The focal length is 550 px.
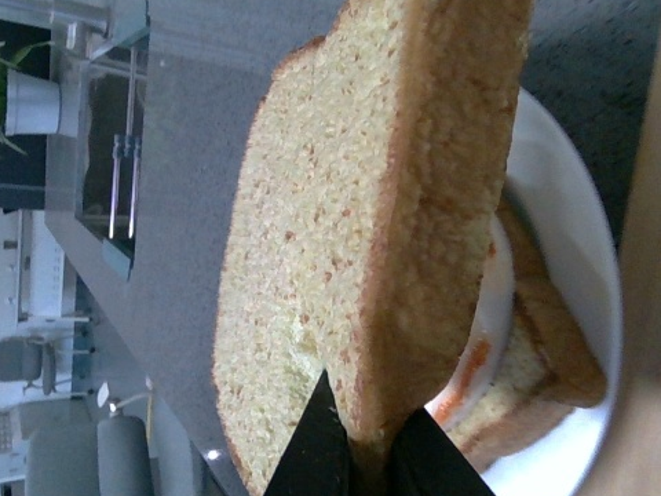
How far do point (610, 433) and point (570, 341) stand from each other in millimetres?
36

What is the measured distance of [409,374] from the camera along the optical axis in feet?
0.253

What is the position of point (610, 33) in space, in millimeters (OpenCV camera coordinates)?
(93, -71, 187)

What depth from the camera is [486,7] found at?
0.251 ft

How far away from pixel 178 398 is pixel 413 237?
21.92 inches

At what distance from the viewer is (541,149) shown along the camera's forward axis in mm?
176

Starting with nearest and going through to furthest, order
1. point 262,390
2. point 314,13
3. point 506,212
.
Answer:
point 262,390, point 506,212, point 314,13

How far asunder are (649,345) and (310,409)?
122 mm

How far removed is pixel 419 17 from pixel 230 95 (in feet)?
1.393

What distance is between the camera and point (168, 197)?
63.6 centimetres

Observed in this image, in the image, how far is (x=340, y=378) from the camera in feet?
0.272

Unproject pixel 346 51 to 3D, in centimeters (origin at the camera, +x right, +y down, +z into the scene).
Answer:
(0.3, -3.8, 10.8)

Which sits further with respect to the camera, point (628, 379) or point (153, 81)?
point (153, 81)

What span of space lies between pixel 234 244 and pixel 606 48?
14.2 cm

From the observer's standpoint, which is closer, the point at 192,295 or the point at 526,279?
the point at 526,279

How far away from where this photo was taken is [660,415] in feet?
0.518

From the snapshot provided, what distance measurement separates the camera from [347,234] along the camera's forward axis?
87 mm

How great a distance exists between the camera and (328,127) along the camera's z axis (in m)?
0.113

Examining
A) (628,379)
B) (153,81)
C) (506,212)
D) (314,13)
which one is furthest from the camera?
(153,81)

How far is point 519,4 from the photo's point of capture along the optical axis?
0.254 feet

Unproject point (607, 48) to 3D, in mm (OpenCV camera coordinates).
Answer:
(92, -66, 188)

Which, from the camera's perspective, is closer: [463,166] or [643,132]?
[463,166]

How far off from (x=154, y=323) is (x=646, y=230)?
60.0cm
